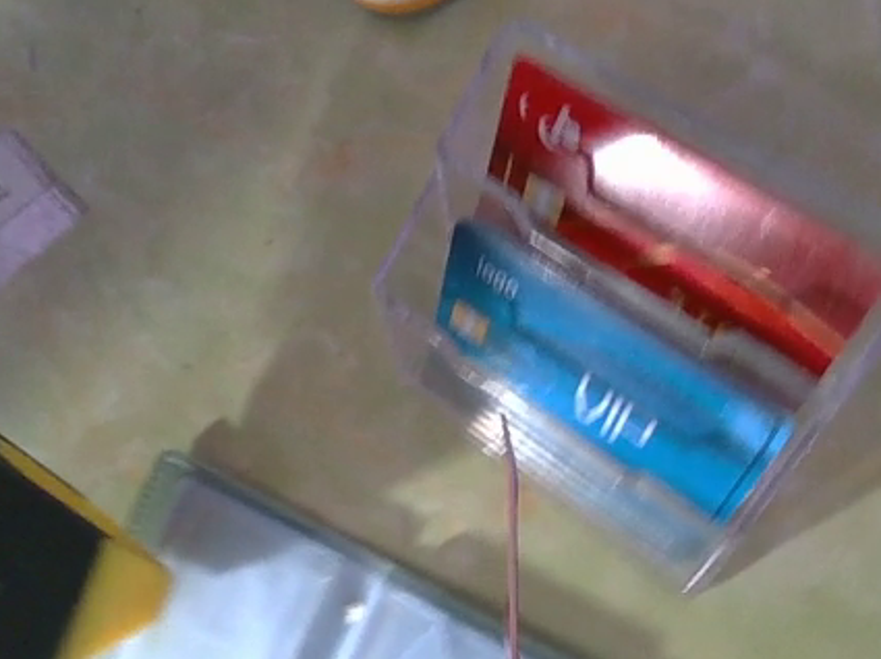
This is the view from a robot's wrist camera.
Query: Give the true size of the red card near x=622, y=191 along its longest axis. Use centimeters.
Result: about 9.0 centimeters
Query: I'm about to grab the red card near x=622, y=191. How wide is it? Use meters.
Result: about 0.028 meters
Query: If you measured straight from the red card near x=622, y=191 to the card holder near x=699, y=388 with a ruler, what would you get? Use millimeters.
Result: about 45 millimeters
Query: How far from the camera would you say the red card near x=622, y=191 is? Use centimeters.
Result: about 17.3 centimeters
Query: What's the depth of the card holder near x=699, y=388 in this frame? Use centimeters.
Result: about 17.1 centimeters
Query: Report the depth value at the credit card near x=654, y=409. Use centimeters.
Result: about 18.1 centimeters
